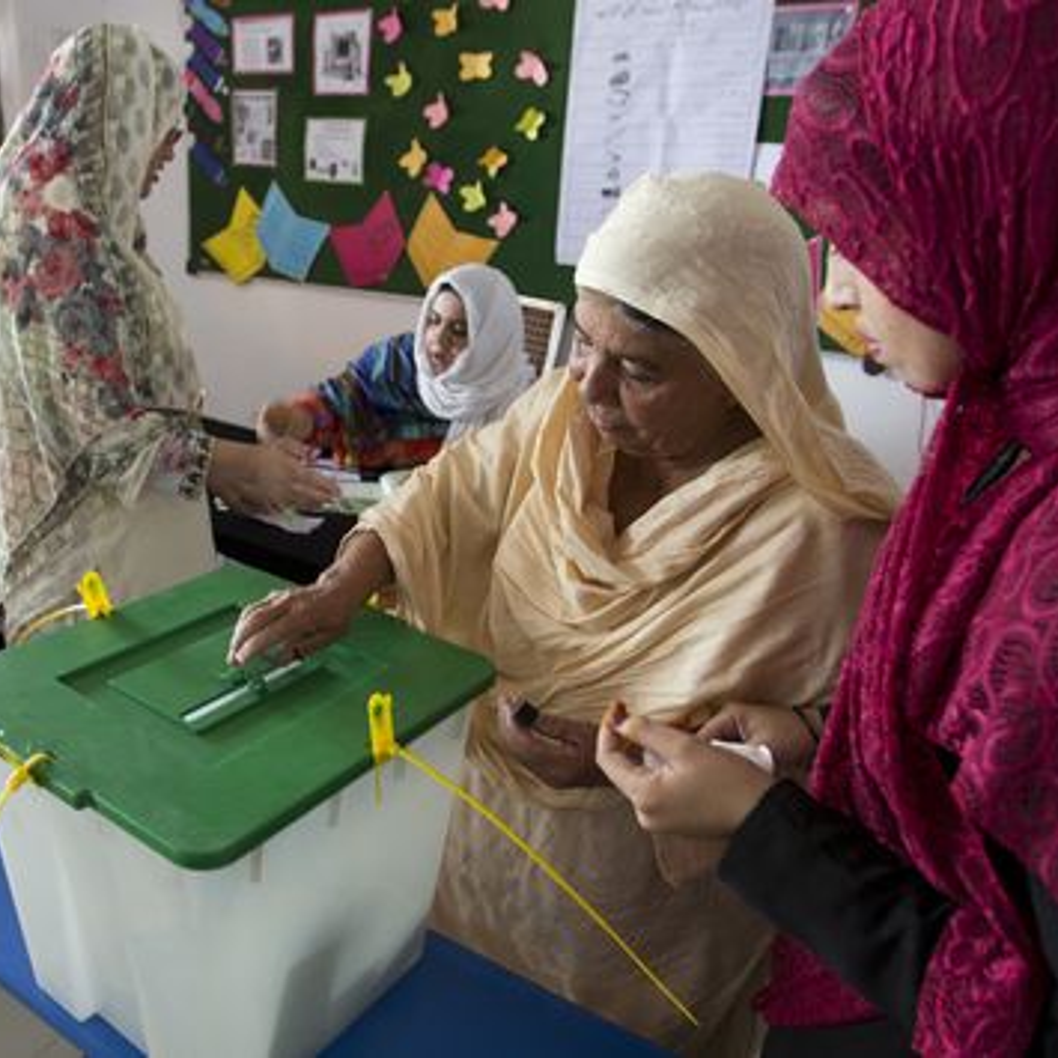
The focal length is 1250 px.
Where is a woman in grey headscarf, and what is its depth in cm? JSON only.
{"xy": [415, 379], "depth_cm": 264.7}
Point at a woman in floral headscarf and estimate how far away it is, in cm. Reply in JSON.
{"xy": [93, 347], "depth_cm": 171.6}
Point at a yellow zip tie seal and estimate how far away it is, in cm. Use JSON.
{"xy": [394, 749], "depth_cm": 100.6}
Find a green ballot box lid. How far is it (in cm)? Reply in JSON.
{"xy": [207, 713], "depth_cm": 101.3}
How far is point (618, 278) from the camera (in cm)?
118.9
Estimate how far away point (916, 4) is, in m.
0.858
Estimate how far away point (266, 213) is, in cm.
348.0
